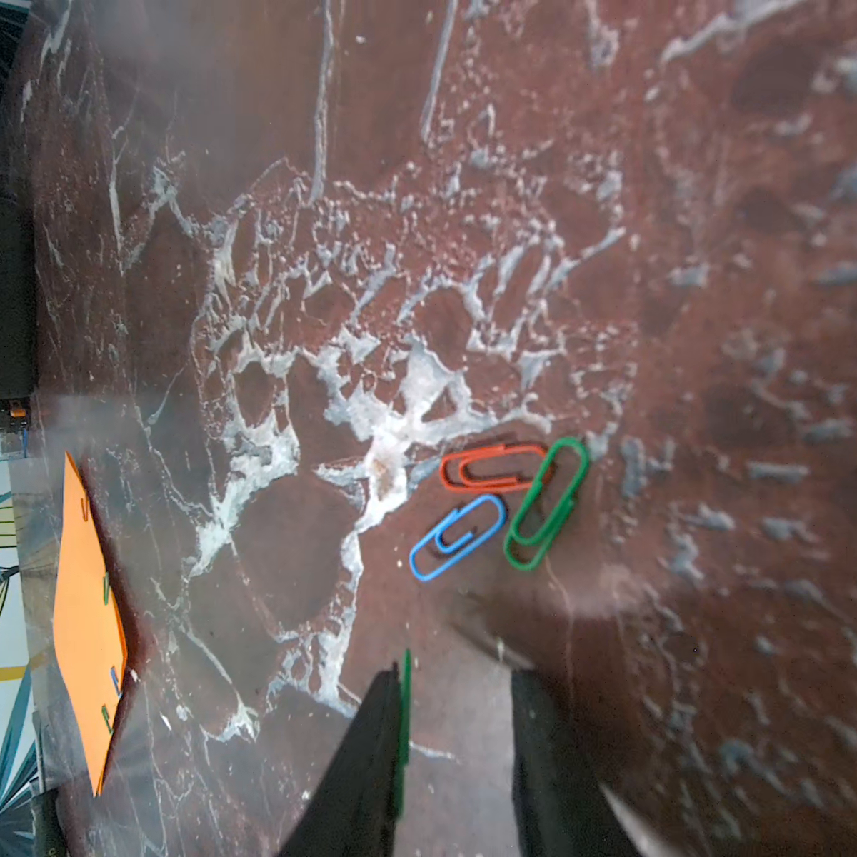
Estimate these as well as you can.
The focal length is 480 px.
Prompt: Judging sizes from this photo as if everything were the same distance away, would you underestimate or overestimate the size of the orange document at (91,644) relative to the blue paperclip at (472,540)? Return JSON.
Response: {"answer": "underestimate"}

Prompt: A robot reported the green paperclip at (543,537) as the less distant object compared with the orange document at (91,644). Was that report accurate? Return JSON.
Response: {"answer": "yes"}

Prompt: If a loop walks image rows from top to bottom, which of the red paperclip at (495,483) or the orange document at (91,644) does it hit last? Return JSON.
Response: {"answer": "the orange document"}

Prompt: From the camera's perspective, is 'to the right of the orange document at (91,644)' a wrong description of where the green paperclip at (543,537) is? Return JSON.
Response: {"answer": "no"}

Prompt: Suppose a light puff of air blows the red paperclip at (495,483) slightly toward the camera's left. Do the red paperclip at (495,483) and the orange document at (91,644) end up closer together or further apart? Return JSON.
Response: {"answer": "closer together"}

